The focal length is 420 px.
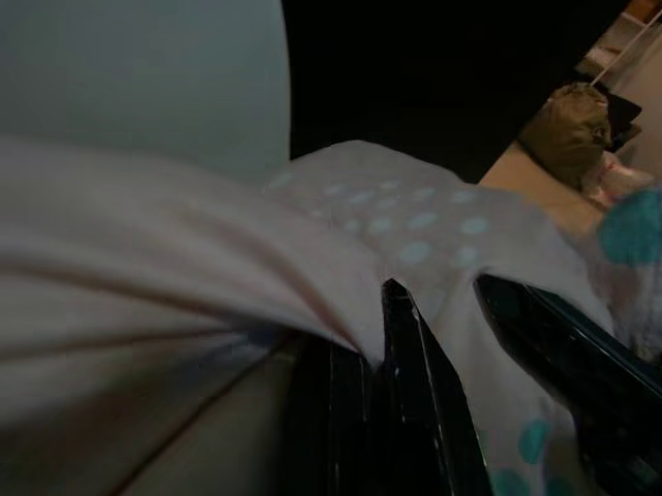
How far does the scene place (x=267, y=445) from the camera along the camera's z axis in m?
0.08

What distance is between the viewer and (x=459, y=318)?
13.8 cm

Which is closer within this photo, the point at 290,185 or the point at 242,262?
the point at 242,262

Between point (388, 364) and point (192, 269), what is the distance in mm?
40

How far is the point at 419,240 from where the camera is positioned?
0.615ft

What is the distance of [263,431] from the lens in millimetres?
81

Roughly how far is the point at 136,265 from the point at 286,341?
0.03m

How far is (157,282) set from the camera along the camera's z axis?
3.00 inches

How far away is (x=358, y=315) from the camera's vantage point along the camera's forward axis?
81 millimetres

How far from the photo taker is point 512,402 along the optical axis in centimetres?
12.6

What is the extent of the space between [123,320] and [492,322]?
11.3cm

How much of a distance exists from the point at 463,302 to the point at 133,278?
0.11m

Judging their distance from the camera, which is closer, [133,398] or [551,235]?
[133,398]

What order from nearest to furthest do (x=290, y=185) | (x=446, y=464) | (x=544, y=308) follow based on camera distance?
(x=446, y=464)
(x=544, y=308)
(x=290, y=185)

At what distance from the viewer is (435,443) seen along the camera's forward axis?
2.57 inches

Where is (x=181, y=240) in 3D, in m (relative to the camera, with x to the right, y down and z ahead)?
(-0.028, -0.001, 0.079)

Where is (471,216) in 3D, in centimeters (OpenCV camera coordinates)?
(6.6, -1.5, 20.1)

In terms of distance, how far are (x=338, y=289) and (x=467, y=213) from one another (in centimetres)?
13.9

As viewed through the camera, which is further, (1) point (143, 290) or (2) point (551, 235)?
(2) point (551, 235)

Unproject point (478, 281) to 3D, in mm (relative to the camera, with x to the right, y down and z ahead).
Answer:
(52, 12, 151)

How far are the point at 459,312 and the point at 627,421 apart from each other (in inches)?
2.16

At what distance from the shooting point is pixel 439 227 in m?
0.20

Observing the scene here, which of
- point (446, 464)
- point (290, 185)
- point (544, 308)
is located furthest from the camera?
point (290, 185)
